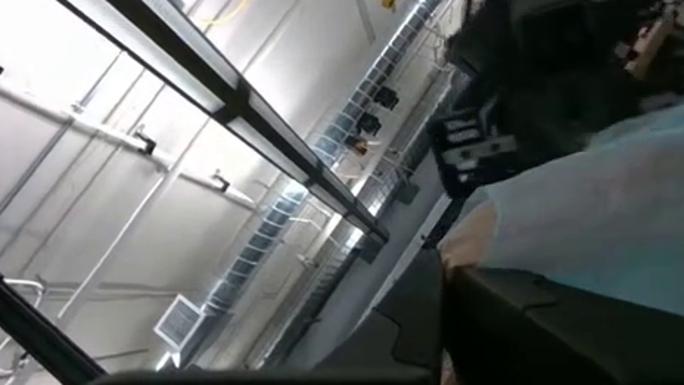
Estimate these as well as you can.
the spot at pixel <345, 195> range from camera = 3.86m.
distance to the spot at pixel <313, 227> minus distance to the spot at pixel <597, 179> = 4.84m.
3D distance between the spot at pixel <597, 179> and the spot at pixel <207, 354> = 4.78m.
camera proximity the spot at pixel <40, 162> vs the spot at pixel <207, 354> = The spot at pixel <40, 162>.
